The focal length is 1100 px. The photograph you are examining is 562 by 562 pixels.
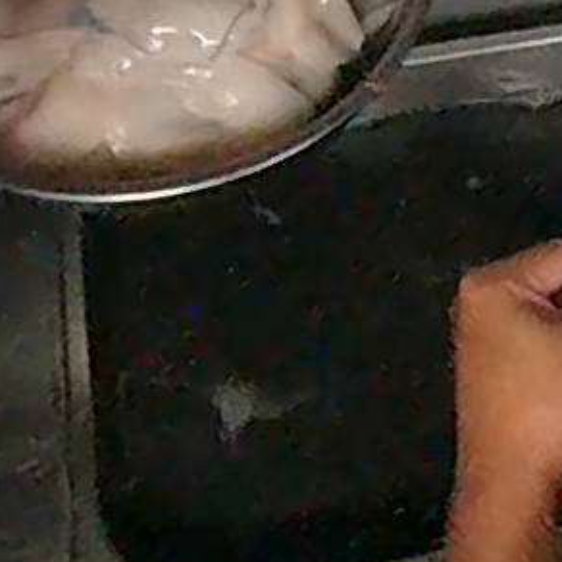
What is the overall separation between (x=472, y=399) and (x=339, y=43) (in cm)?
24.4

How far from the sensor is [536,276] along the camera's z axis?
0.462 metres

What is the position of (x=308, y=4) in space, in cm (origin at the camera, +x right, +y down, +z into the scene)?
(1.5, -15.4, 60.3)

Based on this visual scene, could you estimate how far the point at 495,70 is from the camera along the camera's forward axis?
27.71 inches

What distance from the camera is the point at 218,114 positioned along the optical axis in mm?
581

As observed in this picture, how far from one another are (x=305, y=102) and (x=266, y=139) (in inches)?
1.15

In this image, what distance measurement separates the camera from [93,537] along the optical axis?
0.565 m

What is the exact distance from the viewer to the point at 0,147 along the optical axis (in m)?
0.591

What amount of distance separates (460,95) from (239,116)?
18.8 cm

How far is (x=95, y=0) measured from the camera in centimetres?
57.1

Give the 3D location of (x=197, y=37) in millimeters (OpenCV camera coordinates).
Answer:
(-44, -129, 574)

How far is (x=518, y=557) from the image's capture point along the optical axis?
1.381ft

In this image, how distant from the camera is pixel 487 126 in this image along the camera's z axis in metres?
0.707

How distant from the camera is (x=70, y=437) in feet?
1.932

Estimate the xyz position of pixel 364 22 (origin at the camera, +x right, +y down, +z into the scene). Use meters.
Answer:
(0.048, -0.150, 0.622)
